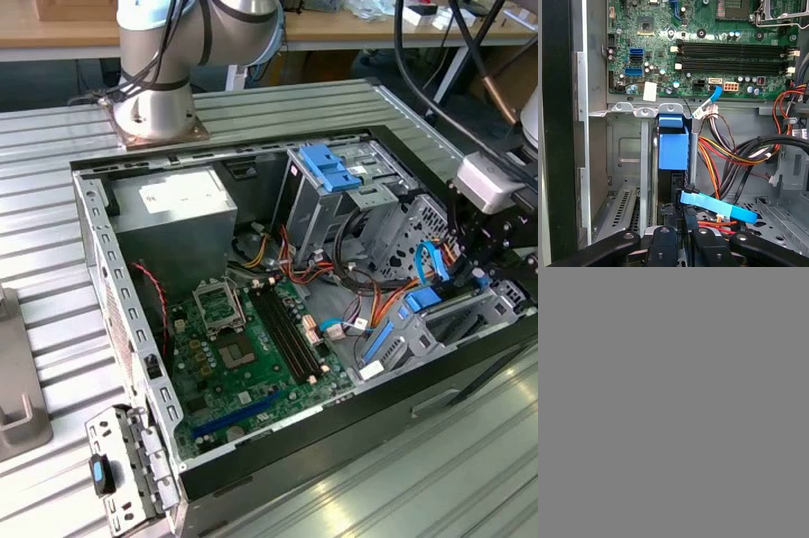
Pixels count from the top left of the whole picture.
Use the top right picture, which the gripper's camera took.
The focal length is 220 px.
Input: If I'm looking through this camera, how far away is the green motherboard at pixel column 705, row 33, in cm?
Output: Depth: 29.0 centimeters.
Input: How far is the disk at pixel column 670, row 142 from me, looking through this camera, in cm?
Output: Its depth is about 16.1 centimeters.
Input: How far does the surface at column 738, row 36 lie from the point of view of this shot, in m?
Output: Roughly 0.293 meters from the viewpoint.
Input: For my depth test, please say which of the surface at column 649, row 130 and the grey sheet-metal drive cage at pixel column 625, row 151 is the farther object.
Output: The grey sheet-metal drive cage at pixel column 625, row 151, by depth.
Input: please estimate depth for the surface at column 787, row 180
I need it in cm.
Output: Roughly 27.8 centimeters from the viewpoint.
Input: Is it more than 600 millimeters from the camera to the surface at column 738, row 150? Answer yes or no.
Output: no
